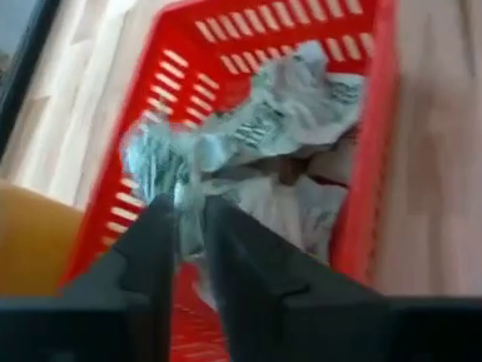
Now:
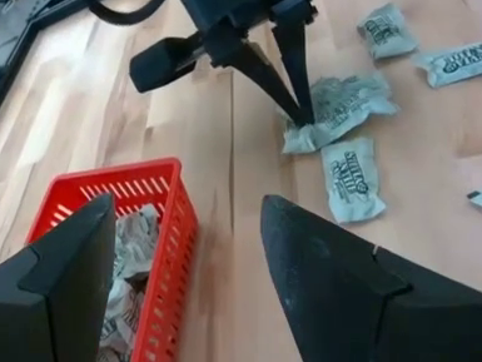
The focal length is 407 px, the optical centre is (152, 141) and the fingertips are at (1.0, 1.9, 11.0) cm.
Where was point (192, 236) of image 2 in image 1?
[394, 90]
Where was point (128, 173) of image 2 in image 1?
out of view
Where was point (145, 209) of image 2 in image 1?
[305, 51]
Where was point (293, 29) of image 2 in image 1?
out of view
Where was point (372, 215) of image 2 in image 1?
out of view
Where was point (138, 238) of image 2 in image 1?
[298, 94]
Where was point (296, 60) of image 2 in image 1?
out of view
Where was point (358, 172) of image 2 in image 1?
out of view
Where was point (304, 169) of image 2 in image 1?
out of view
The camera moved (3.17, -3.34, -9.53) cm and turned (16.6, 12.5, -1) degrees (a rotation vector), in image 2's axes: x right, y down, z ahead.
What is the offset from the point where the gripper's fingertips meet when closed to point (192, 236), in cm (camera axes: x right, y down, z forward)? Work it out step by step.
Match in image 1: (394, 90)
Lens distortion: small
Corrected for the turn = (394, 90) rotated by (-16.6, -12.5, 1) degrees = (287, 212)
Parallax in x = 287 - 192 = 95 px
Pixels from centre = 287 - 152 = 135 px
Depth = (focal length * move right - pixels from centre * move ahead) / parallax = (407 * 3.17 - 135 * (-9.53)) / 95 = (1290.19 - (-1286.55)) / 95 = 2576.74 / 95 = 27.1 cm
Right of the camera = (x - centre x) * depth / focal length = (192 - 152) * 27.1 / 407 = 2.7 cm
Down from the camera = (y - centre y) * depth / focal length = (236 - 141) * 27.1 / 407 = 6.3 cm
Offset = (right, down, depth) - fingertips = (2.7, 6.3, 27.1) - (1.0, 1.9, 11.0) = (1.7, 4.4, 16.1) cm
Between the fingers? no
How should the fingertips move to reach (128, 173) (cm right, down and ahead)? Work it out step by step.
Match in image 1: out of view, so can't triangulate
Depth by eye ~ 27.5 cm
Right of the camera = (x - centre x) * depth / focal length = (128 - 152) * 27.5 / 407 = -1.6 cm
Down from the camera = (y - centre y) * depth / focal length = (173 - 141) * 27.5 / 407 = 2.2 cm
Offset = (right, down, depth) - fingertips = (-1.6, 2.2, 27.5) - (1.0, 1.9, 11.0) = (-2.6, 0.3, 16.5) cm
Between the fingers? no
